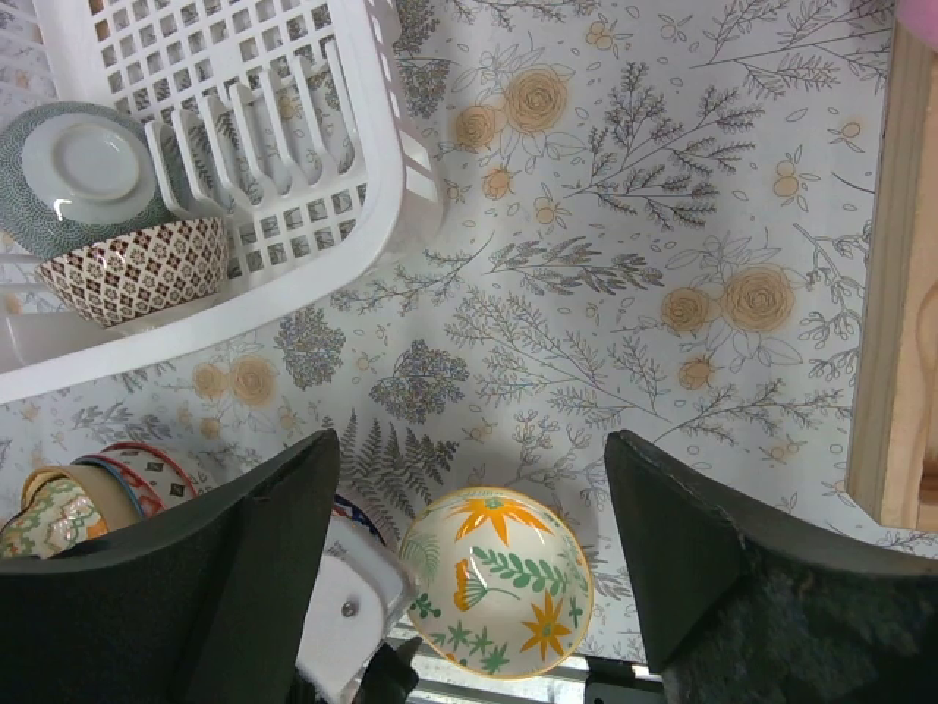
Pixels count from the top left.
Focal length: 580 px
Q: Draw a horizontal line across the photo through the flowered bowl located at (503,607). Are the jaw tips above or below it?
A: In the photo, the jaw tips are above the flowered bowl located at (503,607).
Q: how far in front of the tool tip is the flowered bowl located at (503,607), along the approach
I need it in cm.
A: Looking down the gripper's axis, the fingertips are behind the flowered bowl located at (503,607) by 3.9cm.
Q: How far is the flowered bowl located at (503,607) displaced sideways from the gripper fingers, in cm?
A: The left/right displacement of the flowered bowl located at (503,607) relative to the tool tip is 2.1cm to the right.
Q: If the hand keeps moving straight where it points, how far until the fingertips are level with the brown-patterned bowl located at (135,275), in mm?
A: Moving straight along its axis, the tool tip reaches the level of the brown-patterned bowl located at (135,275) after 170mm.
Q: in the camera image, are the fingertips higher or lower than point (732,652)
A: In the camera image, the fingertips appear higher than point (732,652).
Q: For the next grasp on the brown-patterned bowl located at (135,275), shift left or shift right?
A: Compared with the jaws, the brown-patterned bowl located at (135,275) is off to the left.
